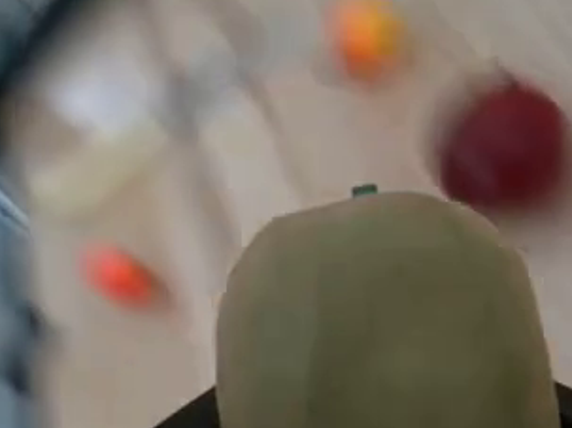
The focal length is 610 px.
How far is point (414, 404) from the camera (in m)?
0.067
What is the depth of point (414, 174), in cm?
25.7
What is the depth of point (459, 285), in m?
0.069
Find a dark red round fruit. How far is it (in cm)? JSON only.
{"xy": [503, 142], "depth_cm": 19.5}
